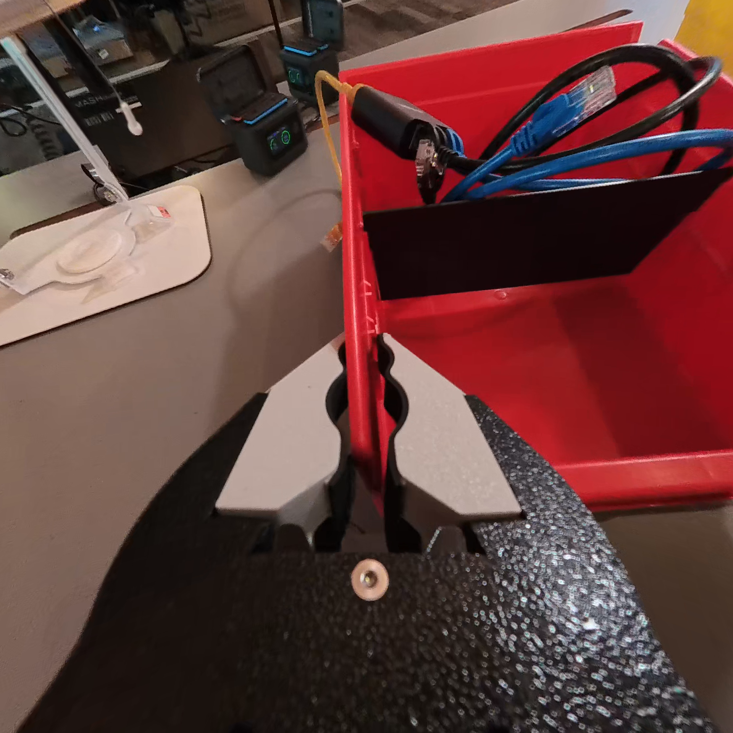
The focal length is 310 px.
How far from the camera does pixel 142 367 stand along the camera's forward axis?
246 millimetres

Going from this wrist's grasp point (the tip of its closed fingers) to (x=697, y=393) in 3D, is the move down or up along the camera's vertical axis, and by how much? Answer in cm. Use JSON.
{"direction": "down", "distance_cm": 3.3}

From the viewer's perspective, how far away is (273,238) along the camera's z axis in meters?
0.306

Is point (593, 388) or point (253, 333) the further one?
point (253, 333)

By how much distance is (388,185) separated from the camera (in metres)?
0.266

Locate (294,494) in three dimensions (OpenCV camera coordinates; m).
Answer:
(-0.015, 0.027, 0.065)

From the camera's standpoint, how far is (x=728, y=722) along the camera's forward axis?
0.126 metres

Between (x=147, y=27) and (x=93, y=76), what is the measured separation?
2104mm

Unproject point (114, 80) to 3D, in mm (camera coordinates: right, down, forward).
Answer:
(-2035, -2309, 2485)

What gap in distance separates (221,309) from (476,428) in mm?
251

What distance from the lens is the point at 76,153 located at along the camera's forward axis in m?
0.440

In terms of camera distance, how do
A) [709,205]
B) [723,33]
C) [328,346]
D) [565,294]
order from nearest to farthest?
1. [328,346]
2. [709,205]
3. [565,294]
4. [723,33]

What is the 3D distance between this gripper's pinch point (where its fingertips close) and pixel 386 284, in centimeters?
8.3

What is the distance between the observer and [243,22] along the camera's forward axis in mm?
2710

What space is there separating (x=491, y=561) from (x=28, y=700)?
252 millimetres

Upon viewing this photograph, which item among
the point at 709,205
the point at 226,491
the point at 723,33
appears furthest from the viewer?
the point at 723,33

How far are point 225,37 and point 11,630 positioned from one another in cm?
409.2

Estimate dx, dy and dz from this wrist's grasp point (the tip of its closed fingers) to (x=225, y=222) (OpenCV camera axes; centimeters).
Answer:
(-15.0, -13.6, 17.6)

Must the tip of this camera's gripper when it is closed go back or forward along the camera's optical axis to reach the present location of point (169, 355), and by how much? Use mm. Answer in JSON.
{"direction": "forward", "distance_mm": 98}

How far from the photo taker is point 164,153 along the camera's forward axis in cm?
42.9

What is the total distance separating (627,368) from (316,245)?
0.867ft

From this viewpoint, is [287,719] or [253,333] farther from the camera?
[253,333]

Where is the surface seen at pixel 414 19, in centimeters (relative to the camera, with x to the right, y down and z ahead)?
(38.3, -279.3, 247.6)

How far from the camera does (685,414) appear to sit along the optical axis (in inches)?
7.19

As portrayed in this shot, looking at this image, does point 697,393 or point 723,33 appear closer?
point 697,393

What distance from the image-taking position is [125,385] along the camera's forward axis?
0.239 m

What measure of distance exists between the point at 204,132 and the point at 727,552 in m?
0.641
